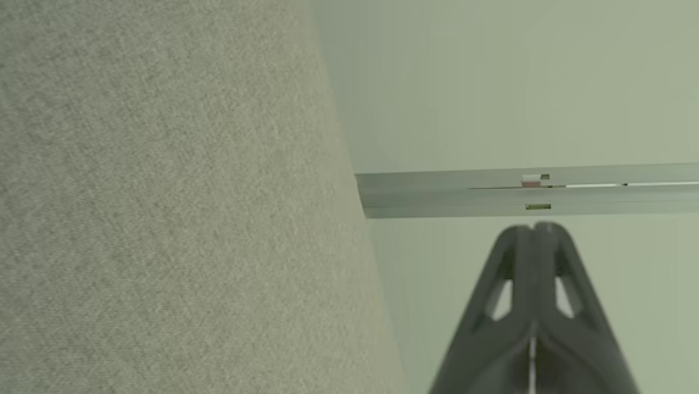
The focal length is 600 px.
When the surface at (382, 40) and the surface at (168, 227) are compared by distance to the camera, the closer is the surface at (168, 227).
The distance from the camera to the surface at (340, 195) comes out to 0.419 metres.
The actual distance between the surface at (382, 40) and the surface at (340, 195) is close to 0.348 metres.
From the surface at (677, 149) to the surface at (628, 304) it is 0.260 metres.
